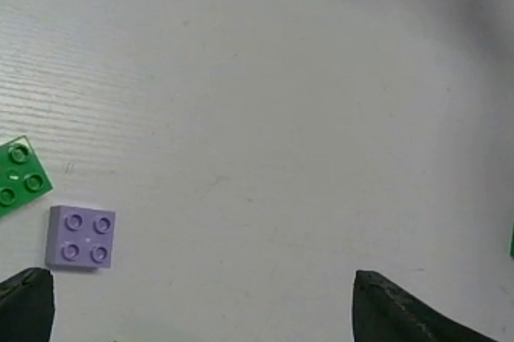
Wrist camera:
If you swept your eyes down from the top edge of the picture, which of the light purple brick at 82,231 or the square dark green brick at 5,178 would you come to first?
The square dark green brick.

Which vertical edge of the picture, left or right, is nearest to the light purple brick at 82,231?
Left.

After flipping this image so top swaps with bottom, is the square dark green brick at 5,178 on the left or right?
Left.

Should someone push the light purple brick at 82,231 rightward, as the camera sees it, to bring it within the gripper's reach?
Yes.

